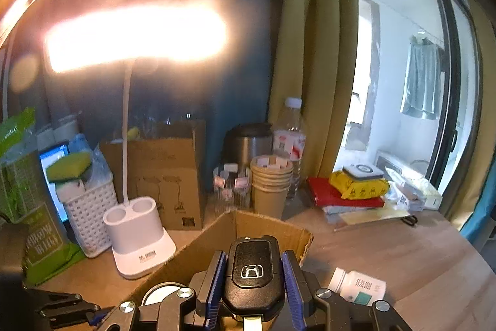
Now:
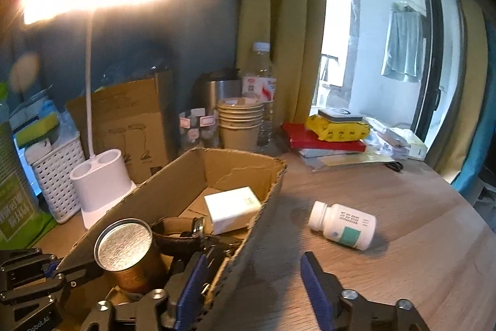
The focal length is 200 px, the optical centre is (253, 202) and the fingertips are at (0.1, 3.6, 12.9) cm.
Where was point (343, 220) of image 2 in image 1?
[358, 286]
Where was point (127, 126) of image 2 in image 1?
[162, 177]
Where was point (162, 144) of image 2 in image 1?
[196, 199]
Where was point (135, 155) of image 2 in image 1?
[169, 205]
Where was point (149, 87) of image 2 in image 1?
[186, 145]
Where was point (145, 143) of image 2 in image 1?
[179, 195]
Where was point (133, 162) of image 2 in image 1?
[166, 211]
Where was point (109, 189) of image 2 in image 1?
[142, 235]
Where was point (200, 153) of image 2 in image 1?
[234, 216]
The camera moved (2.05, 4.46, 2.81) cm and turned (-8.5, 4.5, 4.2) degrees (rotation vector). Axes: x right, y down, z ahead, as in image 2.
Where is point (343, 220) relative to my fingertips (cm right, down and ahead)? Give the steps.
Match in image 1: (358, 286)
Lens distortion: too large to triangulate
Depth: about 19.9 cm
Right of the camera: about 9.6 cm
Down from the camera: about 1.8 cm
From the fingertips = (right, down, depth) - fingertips = (9.6, 1.8, 19.9) - (0.1, 3.6, 12.9) = (9.5, -1.8, 7.0) cm
Between the fingers? no
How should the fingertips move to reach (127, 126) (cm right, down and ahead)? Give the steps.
Match in image 1: (162, 177)
Lens distortion: too large to triangulate
Depth: about 23.9 cm
Right of the camera: about -18.8 cm
Down from the camera: about -11.5 cm
From the fingertips = (right, down, depth) - fingertips = (-18.8, -11.5, 23.9) - (0.1, 3.6, 12.9) = (-18.9, -15.1, 11.0) cm
Between the fingers? no
